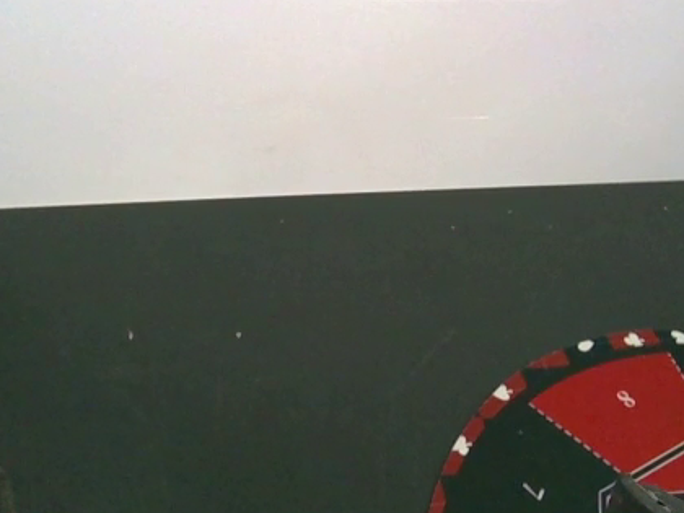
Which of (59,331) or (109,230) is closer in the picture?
(59,331)

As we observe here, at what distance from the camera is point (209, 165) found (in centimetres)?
61.2

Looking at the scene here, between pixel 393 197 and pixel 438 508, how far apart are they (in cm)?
33.7

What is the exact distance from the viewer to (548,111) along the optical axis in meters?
0.634

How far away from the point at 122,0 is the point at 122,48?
0.126ft

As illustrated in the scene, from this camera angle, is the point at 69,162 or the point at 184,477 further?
the point at 69,162

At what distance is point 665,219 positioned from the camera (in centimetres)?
65.4

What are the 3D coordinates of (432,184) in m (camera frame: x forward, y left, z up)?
(0.666, -0.092, 0.073)

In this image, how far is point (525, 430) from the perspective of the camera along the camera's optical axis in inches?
17.59

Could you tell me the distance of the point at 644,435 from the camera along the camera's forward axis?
450 millimetres

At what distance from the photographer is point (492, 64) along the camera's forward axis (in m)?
0.594

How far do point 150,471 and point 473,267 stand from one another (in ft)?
1.068

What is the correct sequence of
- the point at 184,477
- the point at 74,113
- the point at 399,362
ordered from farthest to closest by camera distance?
the point at 74,113 → the point at 399,362 → the point at 184,477

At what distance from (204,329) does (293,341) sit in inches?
2.84

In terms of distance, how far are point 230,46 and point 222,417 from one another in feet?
1.014

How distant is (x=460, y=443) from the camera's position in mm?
435

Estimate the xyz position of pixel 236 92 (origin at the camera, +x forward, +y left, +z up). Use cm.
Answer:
(57.1, 9.4, 14.5)

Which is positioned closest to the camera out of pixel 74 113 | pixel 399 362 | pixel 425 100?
pixel 399 362

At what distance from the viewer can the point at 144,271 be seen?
0.548 m

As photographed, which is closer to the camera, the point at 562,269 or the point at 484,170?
the point at 562,269

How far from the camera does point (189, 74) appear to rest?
55.4 centimetres

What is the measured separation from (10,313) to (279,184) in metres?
0.273

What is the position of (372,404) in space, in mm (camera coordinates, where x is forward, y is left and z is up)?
(455, -21, -107)
